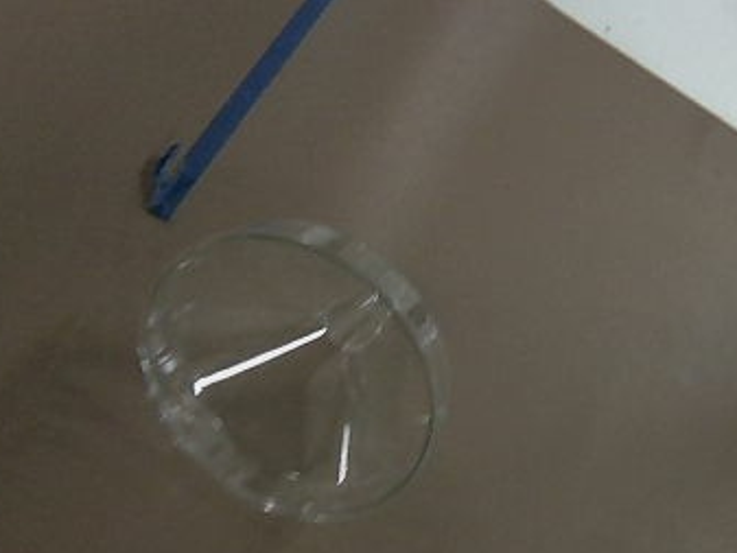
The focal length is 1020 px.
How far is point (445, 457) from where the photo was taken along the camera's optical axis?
16.44 inches

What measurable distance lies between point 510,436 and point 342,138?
0.503ft

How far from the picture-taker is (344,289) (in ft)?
1.43

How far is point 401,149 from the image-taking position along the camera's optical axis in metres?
0.47

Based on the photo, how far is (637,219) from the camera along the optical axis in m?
0.49

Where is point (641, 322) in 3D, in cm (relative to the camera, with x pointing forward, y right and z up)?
(46.8, 12.8, -2.1)

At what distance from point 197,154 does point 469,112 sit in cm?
13.0

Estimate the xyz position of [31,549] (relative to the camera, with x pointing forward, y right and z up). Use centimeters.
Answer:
(36.9, -11.8, -9.7)

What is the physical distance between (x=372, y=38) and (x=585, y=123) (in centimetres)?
11.1

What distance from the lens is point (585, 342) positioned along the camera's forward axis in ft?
1.50

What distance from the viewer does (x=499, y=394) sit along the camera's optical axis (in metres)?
0.43

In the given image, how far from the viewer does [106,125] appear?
1.453ft

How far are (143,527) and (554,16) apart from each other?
1.059 ft

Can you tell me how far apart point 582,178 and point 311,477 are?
201 mm

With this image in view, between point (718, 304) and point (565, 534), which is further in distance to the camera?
point (718, 304)

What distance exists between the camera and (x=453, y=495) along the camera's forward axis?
0.41 m

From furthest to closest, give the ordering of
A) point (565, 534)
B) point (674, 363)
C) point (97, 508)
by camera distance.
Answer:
1. point (674, 363)
2. point (565, 534)
3. point (97, 508)

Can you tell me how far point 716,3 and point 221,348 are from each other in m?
0.55

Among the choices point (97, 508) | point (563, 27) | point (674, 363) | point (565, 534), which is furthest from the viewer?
point (563, 27)

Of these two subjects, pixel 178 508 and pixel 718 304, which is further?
pixel 718 304

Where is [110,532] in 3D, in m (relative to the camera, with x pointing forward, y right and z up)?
(0.377, -0.093, -0.093)

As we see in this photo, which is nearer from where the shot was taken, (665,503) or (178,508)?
(178,508)

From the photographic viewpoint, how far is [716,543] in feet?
1.42
